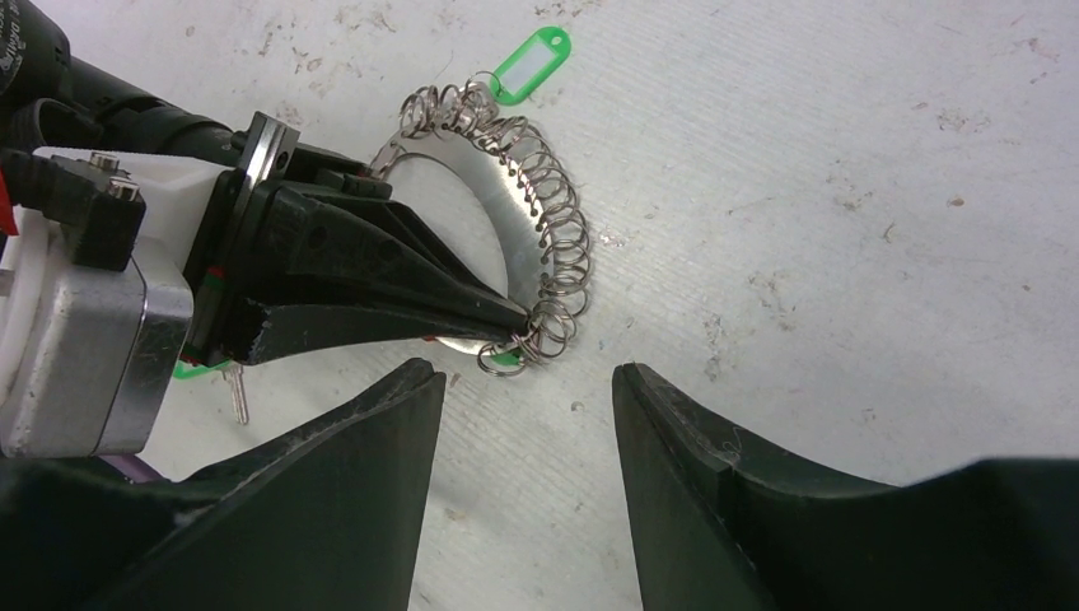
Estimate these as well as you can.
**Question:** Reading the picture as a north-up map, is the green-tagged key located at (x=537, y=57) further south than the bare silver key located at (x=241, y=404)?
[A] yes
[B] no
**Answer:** B

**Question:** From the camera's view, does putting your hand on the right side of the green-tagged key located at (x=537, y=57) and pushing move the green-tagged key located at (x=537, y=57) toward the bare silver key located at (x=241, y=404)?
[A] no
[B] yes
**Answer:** B

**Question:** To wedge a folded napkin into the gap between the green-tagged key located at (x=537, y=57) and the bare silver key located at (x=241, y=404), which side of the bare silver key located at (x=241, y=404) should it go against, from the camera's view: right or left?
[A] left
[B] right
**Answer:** B

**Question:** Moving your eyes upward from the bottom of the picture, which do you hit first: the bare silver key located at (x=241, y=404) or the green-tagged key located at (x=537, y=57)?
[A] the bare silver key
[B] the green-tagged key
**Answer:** A

